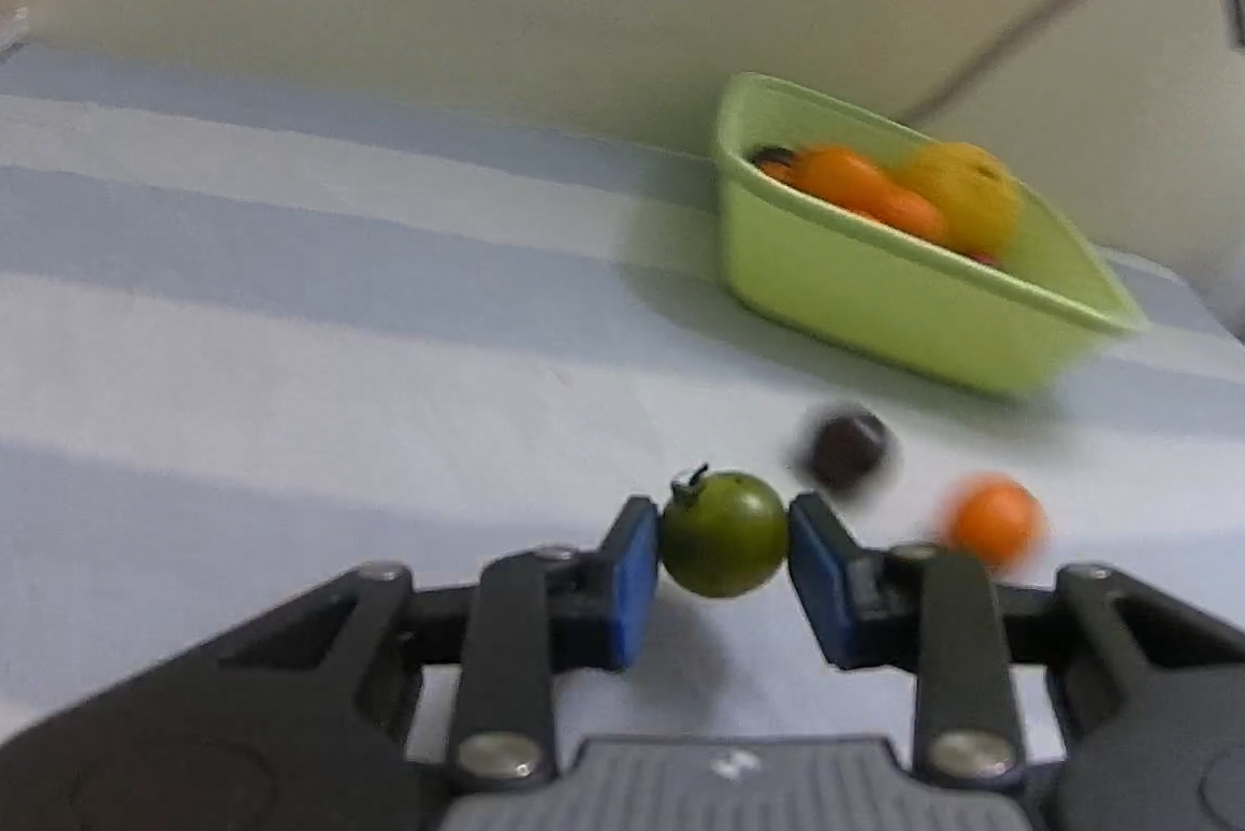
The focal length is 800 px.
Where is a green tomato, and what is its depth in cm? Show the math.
Pixel: (725, 525)
Opposite edges: (715, 598), (733, 471)
Size in pixels = √((733 − 715)² + (598 − 471)²) = 128 px
Physical size ≈ 2.5 cm
Depth = focal length × physical size ÷ size in pixels = 800 × 2.5 ÷ 128 = 15.6 cm
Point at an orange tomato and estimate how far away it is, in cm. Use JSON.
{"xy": [994, 520], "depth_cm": 20.8}
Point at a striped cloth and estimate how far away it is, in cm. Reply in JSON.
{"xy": [193, 345], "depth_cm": 17.7}
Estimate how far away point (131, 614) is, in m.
0.12
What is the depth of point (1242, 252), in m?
0.61
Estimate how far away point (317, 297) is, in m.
0.21
